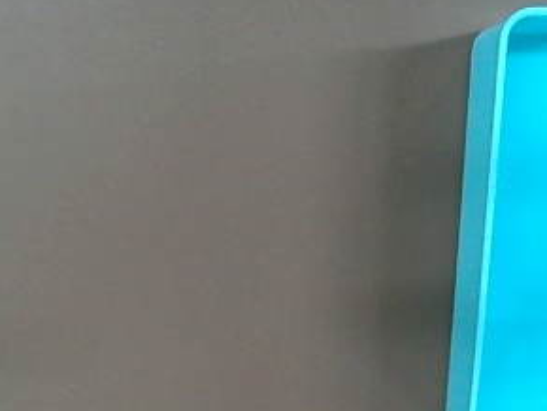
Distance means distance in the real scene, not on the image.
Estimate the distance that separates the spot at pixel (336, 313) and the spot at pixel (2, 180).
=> ~24.7cm
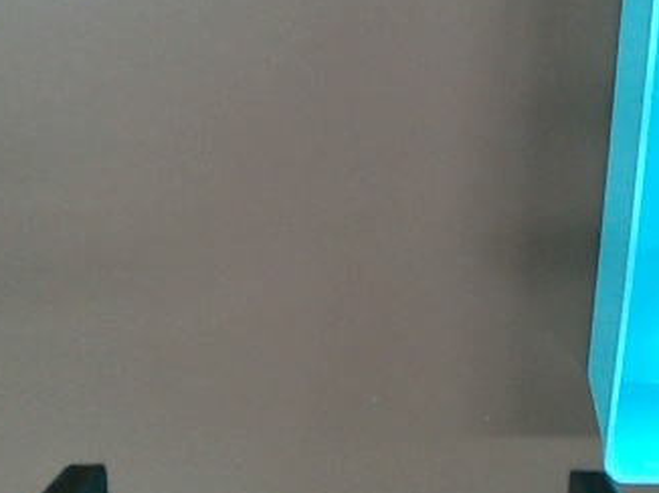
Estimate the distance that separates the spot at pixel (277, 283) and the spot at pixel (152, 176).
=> ~11.1cm
